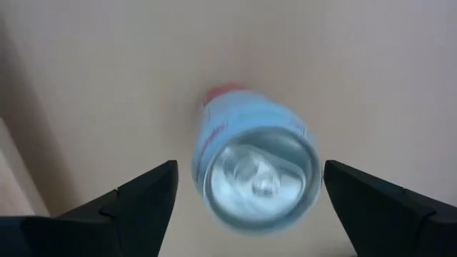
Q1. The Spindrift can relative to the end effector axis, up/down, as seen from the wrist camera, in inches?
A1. Approximately 0.1 in up.

